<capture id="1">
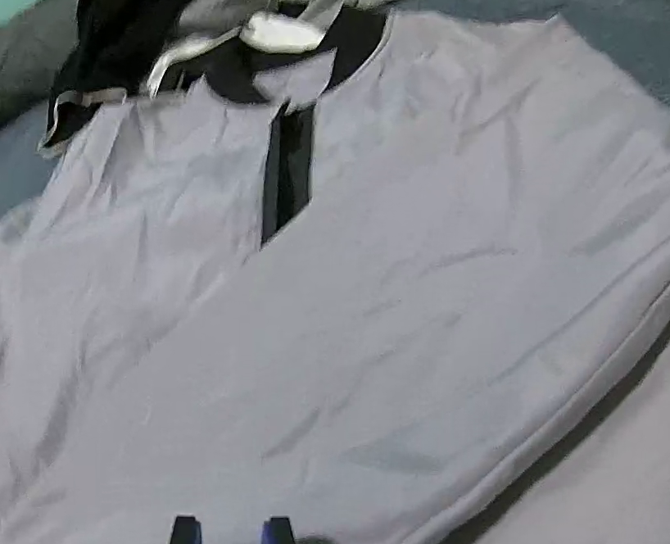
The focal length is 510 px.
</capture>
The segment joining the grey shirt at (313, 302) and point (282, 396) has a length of 45 millimeters.
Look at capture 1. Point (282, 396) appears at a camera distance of 181 millimeters.
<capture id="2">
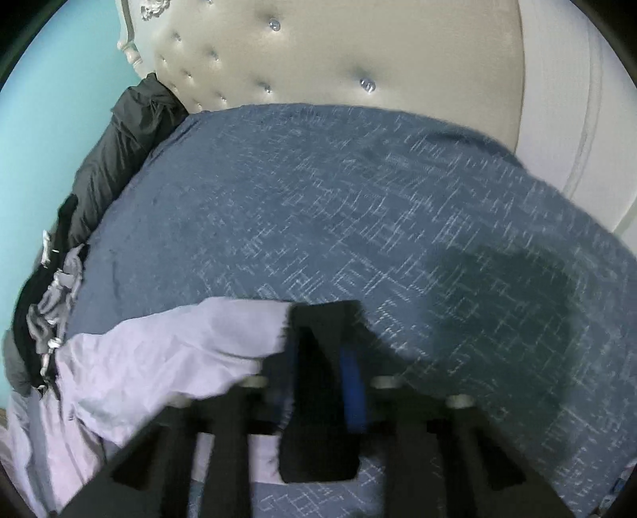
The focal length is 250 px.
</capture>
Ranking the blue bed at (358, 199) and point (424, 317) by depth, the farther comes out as the blue bed at (358, 199).
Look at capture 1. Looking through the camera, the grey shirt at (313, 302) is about 210 millimeters away.
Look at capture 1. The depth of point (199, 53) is 494 millimeters.
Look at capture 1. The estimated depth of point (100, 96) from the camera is 517 millimeters.
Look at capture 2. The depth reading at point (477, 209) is 148 millimeters.
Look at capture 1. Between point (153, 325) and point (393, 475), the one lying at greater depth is point (153, 325).
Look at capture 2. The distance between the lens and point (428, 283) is 143 millimeters.
